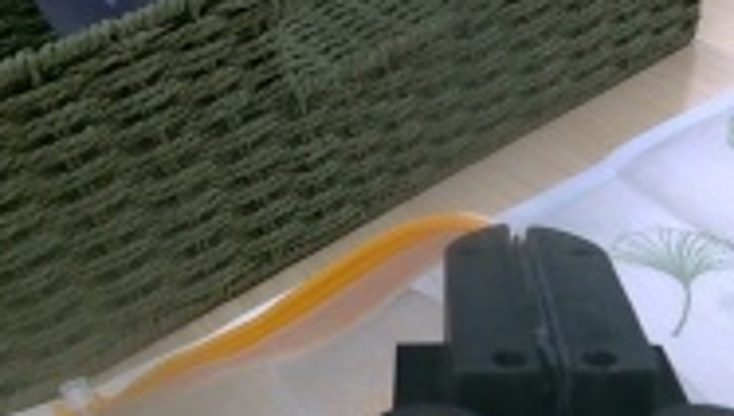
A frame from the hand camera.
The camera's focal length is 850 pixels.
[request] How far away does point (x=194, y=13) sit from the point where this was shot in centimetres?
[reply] 29.2
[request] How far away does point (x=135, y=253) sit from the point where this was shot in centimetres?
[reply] 31.8
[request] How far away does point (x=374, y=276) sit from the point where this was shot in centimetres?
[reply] 33.0
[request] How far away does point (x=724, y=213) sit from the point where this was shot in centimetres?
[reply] 32.8
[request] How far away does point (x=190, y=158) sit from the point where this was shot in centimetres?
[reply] 31.3
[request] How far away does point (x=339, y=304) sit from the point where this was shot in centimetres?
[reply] 32.4
